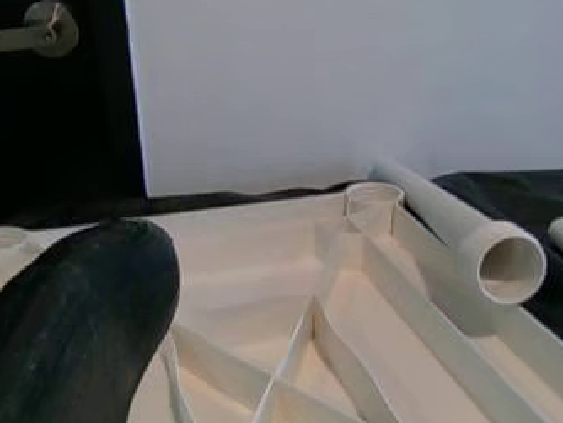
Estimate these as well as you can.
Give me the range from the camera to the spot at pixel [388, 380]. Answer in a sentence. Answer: Relative to the camera, the spot at pixel [388, 380] sits at a depth of 35.3 cm.
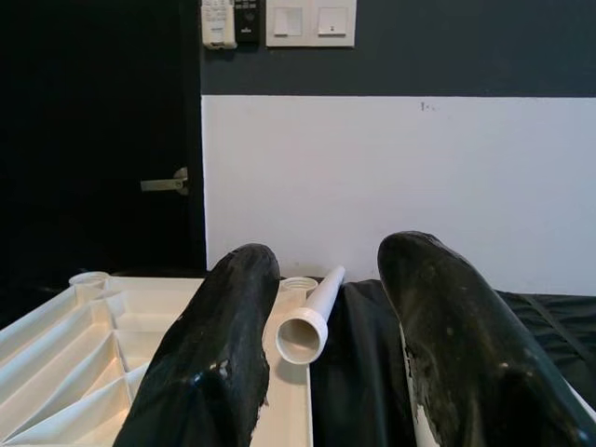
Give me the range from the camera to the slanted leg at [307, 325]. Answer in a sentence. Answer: Relative to the camera, the slanted leg at [307, 325] sits at a depth of 35.2 cm.
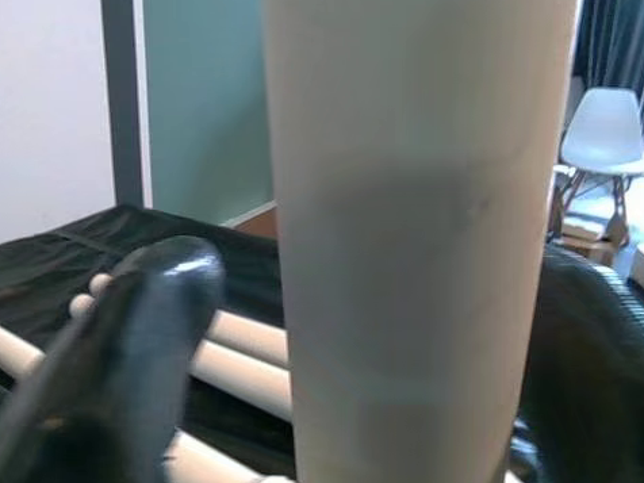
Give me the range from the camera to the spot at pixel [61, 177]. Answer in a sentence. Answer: Relative to the camera, the spot at pixel [61, 177] sits at a depth of 78.9 cm.
